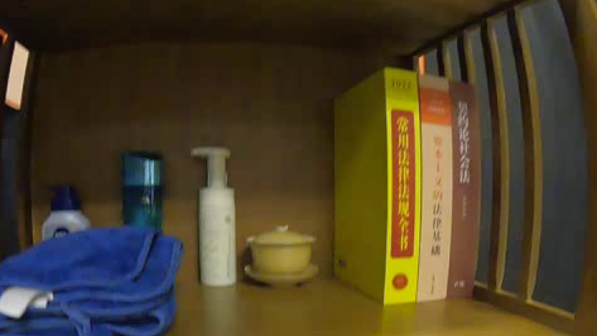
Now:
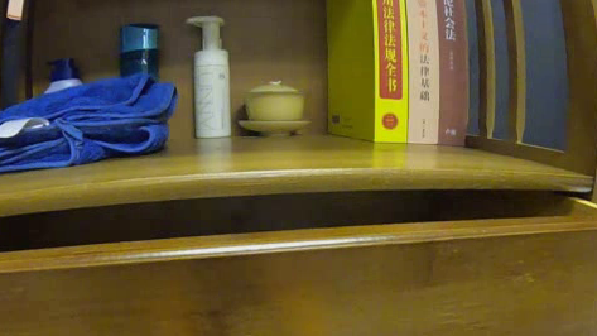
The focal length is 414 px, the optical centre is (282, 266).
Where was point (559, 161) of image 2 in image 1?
[568, 326]
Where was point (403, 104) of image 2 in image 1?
[414, 262]
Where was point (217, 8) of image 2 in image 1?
[223, 133]
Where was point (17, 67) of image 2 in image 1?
[15, 178]
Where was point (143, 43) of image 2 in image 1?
[146, 177]
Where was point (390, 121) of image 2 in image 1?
[400, 282]
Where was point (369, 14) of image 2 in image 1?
[383, 157]
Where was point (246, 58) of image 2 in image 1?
[252, 193]
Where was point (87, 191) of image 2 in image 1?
out of view
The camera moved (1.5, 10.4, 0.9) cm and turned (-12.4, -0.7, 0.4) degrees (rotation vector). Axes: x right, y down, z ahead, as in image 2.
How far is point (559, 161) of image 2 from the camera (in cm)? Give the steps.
In image 1: (568, 326)
Lens distortion: too large to triangulate
Depth by eye ≈ 30.3 cm
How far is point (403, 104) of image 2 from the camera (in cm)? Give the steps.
In image 1: (414, 262)
Lens distortion: too large to triangulate
Depth by eye ≈ 42.2 cm
